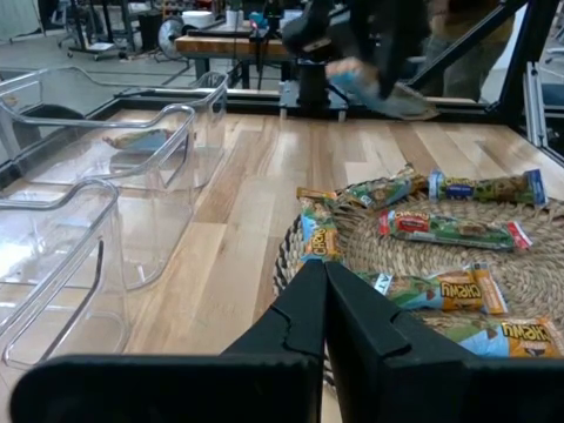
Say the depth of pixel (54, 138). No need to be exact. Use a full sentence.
Relative to the camera, pixel (54, 138) sits at a depth of 22 in.
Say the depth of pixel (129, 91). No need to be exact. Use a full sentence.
Relative to the camera, pixel (129, 91) sits at a depth of 29 in.
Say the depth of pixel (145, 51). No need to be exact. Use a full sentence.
Relative to the camera, pixel (145, 51) sits at a depth of 169 in.
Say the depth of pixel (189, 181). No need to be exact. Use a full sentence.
Relative to the camera, pixel (189, 181) sits at a depth of 16 in.
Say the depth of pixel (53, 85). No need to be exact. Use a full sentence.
Relative to the camera, pixel (53, 85) sits at a depth of 22 in.
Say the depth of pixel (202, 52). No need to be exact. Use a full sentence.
Relative to the camera, pixel (202, 52) sits at a depth of 57 in.
